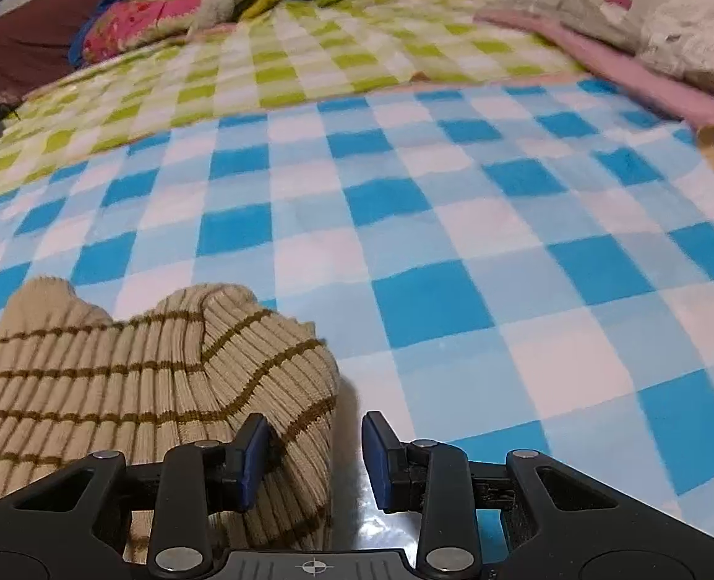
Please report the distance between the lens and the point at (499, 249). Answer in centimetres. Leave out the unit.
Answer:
27.1
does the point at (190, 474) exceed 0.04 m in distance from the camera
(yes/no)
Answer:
Yes.
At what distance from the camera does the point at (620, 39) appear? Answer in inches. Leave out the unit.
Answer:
19.5
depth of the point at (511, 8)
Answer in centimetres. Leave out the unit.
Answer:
67.0
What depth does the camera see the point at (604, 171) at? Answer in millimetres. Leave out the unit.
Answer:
341
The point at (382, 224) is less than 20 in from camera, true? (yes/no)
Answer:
Yes.
